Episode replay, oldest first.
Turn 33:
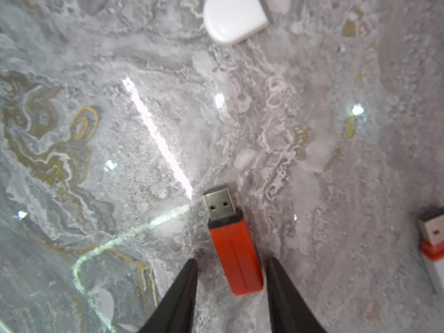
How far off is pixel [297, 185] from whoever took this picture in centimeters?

8cm

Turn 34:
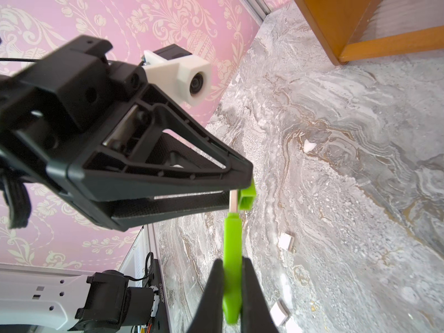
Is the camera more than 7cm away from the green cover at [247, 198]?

yes

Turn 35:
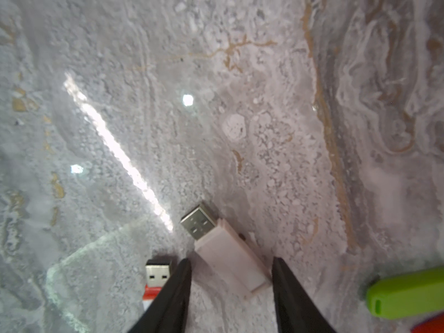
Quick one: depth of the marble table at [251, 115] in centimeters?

8cm

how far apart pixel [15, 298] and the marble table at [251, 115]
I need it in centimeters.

15cm

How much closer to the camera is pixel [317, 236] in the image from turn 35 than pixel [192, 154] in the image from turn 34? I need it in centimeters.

4cm

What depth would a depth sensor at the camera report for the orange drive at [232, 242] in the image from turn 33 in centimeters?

8cm

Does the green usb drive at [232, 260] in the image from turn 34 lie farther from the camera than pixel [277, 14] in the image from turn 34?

no

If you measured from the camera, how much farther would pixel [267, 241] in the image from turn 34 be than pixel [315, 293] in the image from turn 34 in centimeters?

7cm

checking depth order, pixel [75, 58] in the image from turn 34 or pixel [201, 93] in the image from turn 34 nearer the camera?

pixel [75, 58] in the image from turn 34

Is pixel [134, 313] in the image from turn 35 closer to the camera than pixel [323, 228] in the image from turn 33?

no

